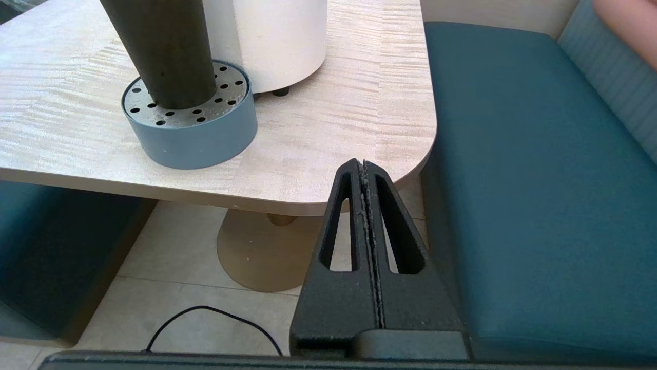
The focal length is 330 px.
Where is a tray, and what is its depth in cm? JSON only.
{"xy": [197, 135], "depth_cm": 29.5}
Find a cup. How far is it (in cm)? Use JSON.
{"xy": [164, 51], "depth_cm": 26.3}
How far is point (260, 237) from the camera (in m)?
1.127
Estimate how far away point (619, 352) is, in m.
0.534
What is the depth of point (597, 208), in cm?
70.1
